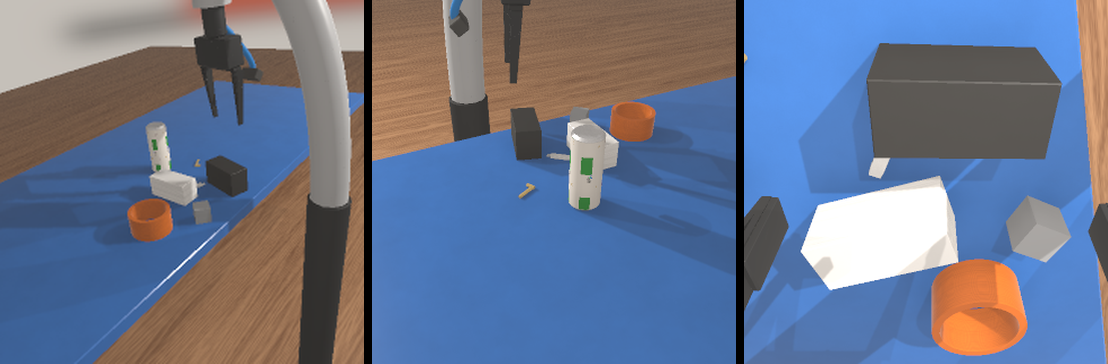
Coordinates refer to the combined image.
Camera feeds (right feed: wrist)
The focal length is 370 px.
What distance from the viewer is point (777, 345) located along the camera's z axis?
45.7cm

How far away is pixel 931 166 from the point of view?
0.294 m

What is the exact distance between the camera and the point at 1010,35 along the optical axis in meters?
0.230

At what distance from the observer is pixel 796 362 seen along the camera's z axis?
48.2 centimetres

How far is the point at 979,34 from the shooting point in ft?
0.754

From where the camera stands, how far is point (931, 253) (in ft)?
0.921

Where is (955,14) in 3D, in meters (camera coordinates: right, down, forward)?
(0.019, -0.105, 0.223)

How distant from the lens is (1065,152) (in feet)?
0.932

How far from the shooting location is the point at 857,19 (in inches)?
8.92

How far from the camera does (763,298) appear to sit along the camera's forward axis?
40.2 centimetres
